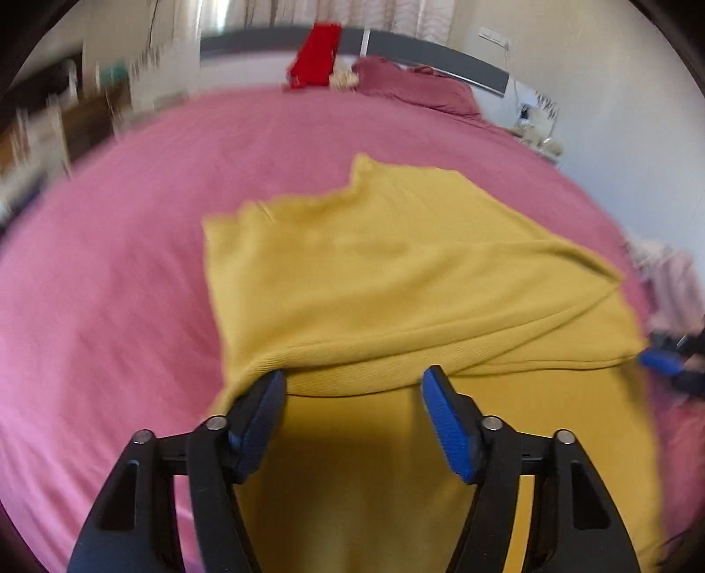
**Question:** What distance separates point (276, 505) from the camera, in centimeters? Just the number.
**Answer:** 10.2

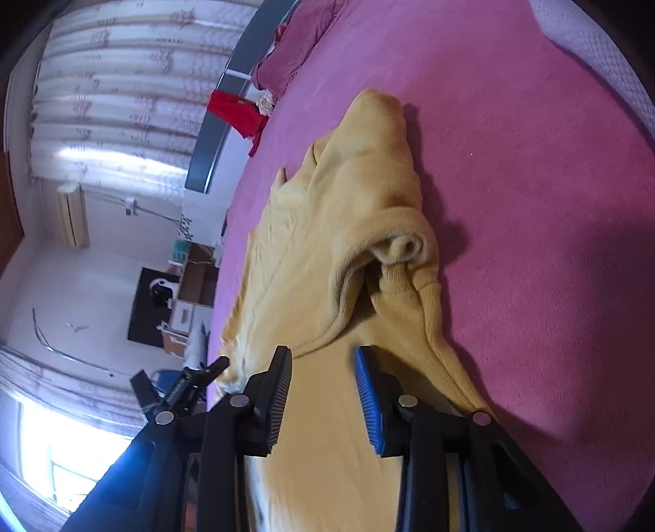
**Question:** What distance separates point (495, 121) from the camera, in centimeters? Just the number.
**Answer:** 6.6

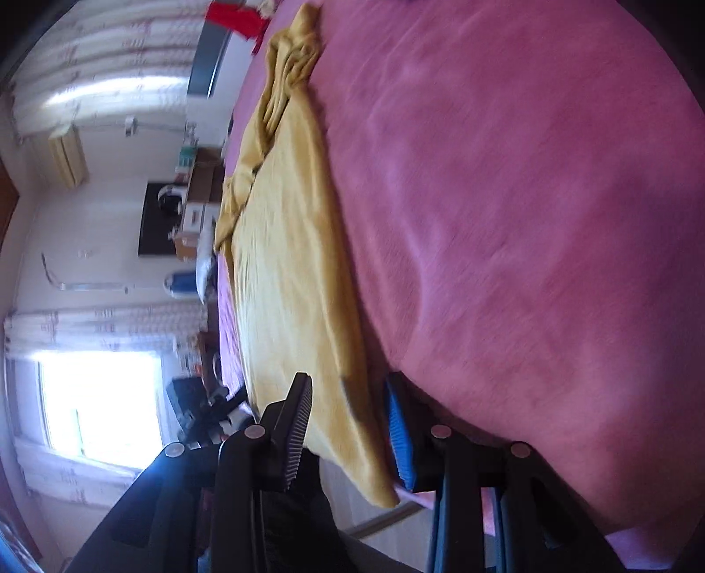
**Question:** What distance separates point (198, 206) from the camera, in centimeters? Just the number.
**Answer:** 186.7

